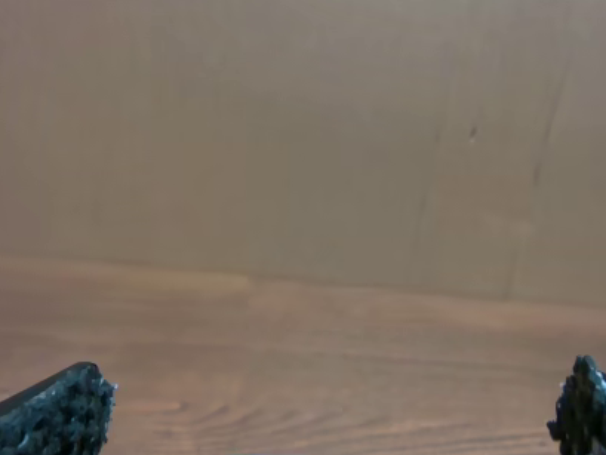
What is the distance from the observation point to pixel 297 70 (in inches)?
22.98

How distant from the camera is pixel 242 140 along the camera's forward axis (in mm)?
614

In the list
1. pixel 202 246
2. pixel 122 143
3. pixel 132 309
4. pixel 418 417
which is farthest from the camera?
pixel 202 246

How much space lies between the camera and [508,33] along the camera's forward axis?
1.845 ft

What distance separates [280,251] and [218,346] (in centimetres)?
18.2

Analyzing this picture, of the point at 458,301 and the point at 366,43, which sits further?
the point at 458,301

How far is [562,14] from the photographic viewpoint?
552 millimetres

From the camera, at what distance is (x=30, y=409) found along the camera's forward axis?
0.253ft

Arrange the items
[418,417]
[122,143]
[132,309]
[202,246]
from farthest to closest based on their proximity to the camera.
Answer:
1. [202,246]
2. [122,143]
3. [132,309]
4. [418,417]

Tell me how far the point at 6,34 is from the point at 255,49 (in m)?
0.286

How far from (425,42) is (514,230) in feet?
0.922

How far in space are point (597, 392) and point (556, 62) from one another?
0.602 meters

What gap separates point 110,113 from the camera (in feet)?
1.990

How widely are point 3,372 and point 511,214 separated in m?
0.602

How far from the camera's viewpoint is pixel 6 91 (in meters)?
0.601

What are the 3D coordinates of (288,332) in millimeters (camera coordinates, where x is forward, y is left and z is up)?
(549, 16, -119)

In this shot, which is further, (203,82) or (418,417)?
(203,82)

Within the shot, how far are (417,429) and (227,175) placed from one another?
1.238 ft

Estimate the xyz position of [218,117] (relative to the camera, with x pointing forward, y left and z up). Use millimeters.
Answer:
(605, 103, 136)

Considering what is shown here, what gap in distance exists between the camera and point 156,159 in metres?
0.624

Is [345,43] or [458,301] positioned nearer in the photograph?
[345,43]

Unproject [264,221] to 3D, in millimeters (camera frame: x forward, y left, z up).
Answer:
(648, 50, 8)

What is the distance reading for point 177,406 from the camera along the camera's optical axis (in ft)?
1.401
